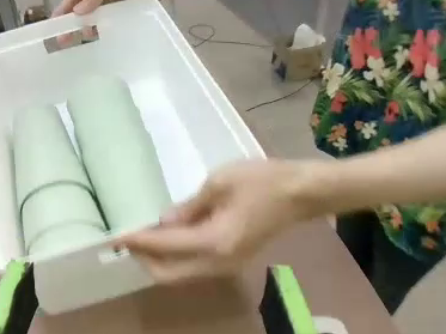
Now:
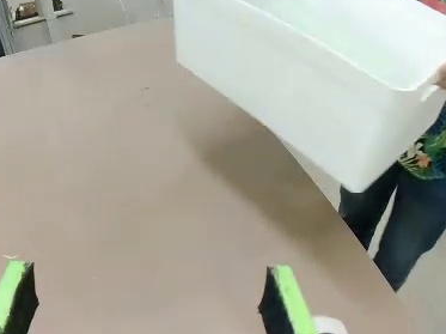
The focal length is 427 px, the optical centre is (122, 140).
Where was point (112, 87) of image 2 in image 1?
hidden
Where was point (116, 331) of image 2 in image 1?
out of view
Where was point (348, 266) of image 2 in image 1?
[358, 313]
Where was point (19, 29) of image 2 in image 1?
hidden
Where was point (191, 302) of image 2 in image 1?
out of view
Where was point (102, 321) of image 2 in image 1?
out of view
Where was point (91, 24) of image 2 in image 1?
hidden
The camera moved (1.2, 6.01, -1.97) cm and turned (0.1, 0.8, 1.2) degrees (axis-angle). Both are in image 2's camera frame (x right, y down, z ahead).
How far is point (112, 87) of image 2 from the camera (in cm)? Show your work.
Same point in image 1: hidden, so can't triangulate
Depth ≈ 94.0 cm
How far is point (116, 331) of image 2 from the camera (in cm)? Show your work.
Same point in image 1: out of view, so can't triangulate
Depth ≈ 52.1 cm
